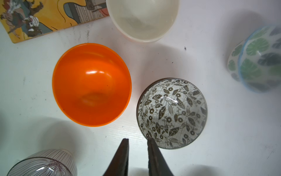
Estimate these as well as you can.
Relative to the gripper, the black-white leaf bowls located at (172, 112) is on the right.
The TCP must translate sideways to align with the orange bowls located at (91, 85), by 9.0 cm to the left.
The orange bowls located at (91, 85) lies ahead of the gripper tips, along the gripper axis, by 10.7 cm.
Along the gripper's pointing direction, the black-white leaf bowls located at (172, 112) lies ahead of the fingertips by 10.3 cm.
